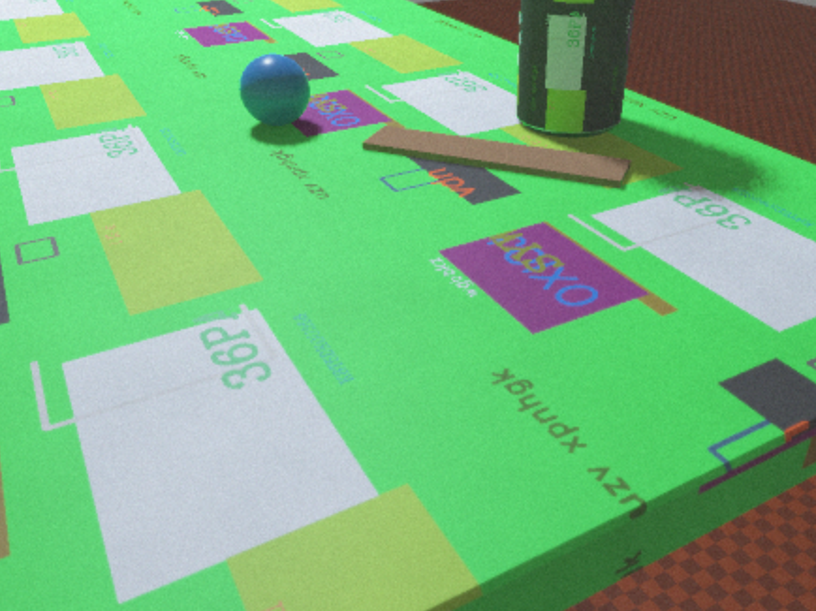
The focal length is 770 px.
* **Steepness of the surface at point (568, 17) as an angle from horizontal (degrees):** 90
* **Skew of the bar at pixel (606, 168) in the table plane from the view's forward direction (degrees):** 65
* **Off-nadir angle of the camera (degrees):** 57
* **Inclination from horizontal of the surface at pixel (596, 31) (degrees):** 90
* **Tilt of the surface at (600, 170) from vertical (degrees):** 88
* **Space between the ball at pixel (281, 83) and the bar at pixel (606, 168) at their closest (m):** 0.05
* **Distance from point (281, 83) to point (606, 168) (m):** 0.20
